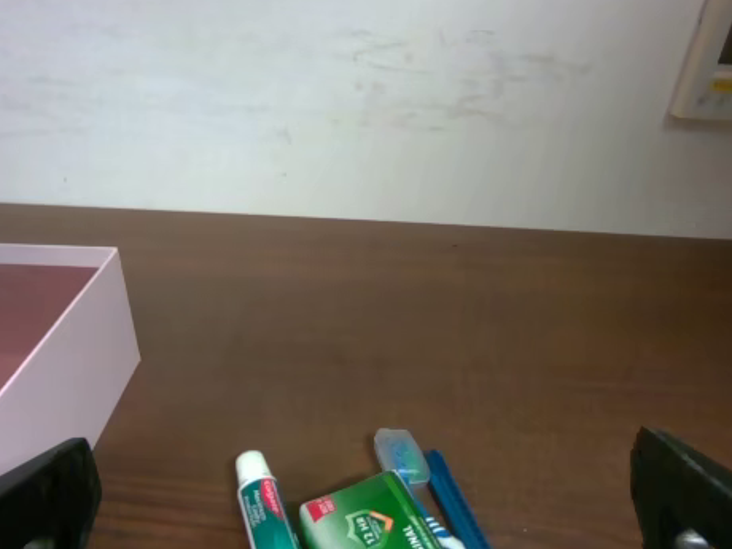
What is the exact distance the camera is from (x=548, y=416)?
357 millimetres

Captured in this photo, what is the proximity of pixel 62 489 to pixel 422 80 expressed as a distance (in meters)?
0.544

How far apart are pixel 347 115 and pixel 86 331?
0.377 meters

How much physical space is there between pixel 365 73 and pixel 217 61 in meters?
0.157

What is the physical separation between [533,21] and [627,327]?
0.314 metres

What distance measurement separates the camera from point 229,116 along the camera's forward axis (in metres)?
0.570

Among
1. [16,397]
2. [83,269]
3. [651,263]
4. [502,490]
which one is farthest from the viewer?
[651,263]

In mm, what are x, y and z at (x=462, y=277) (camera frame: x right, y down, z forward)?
(96, 3, 524)

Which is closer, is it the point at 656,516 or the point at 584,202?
the point at 656,516

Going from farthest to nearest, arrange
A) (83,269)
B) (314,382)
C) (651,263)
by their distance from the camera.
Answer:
1. (651,263)
2. (314,382)
3. (83,269)

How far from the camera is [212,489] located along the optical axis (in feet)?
0.935

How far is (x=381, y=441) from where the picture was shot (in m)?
0.308

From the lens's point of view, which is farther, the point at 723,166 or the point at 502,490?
the point at 723,166

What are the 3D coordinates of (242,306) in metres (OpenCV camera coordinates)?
(-0.109, 0.028, 0.453)

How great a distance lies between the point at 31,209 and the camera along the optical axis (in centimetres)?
60.6

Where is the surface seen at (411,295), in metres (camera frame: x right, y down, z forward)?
(0.042, 0.019, 0.489)

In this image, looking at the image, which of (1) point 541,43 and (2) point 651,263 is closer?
(1) point 541,43

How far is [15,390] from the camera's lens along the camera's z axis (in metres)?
0.219

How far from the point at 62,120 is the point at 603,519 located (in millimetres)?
634

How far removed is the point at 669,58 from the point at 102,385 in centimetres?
60.7

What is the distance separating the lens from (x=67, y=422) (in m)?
0.268

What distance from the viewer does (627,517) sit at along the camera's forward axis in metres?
0.088

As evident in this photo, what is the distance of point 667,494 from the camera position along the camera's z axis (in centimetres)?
7.8
